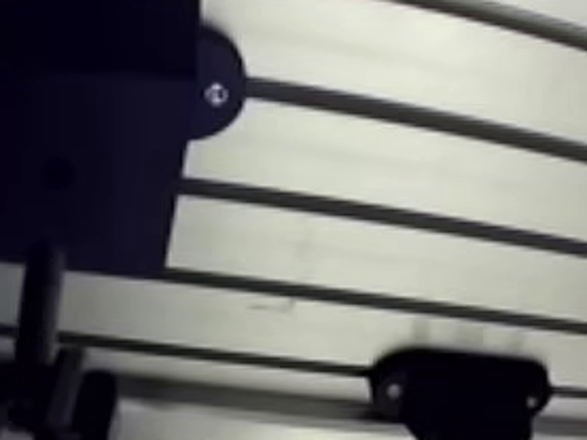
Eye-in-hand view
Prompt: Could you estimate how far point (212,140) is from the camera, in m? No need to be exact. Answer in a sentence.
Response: Measured from the camera, point (212,140) is 0.31 m away.

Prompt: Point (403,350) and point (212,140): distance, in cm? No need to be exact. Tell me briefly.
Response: Straight-line distance, point (403,350) to point (212,140): 16 cm.

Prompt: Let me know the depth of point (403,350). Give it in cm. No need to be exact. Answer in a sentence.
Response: From the lens, point (403,350) is about 40 cm away.

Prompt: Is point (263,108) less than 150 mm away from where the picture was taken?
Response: No.

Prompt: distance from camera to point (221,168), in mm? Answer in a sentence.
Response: In camera coordinates, point (221,168) has a depth of 323 mm.

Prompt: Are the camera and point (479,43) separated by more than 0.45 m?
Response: No.

